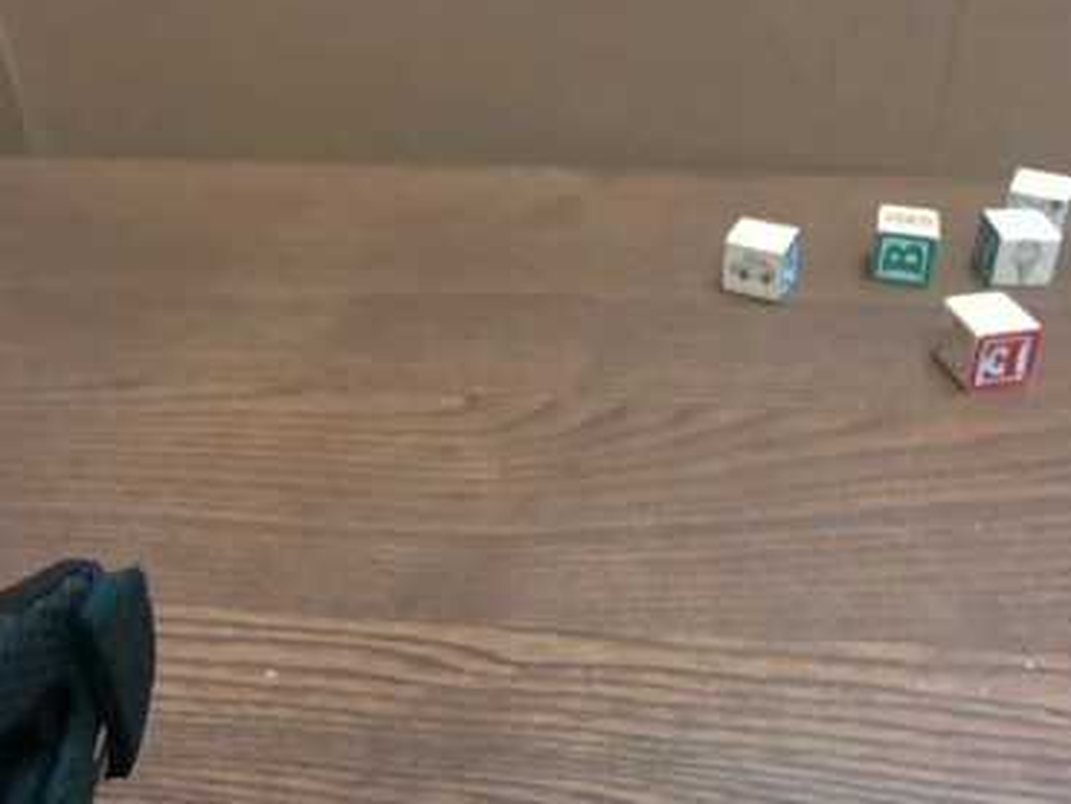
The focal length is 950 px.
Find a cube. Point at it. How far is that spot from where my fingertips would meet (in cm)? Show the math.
Where the fingertips would meet: at (575, 616), depth ≈ 9.5 cm
Cube: at (991, 335), depth ≈ 39.5 cm
Ahead = object depth - fingertip depth = 39.5 - 9.5 = 30.0 cm
Right of the fingertips ≈ 17.1 cm
Down from the fingertips ≈ -1.2 cm
Straight-line distance = √(ahead² + right² + down²) = √(30.0² + 17.1² + (-1.2)²) = 34.6 cm
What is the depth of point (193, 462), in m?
0.37
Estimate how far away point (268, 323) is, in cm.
46.0
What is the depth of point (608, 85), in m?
0.62
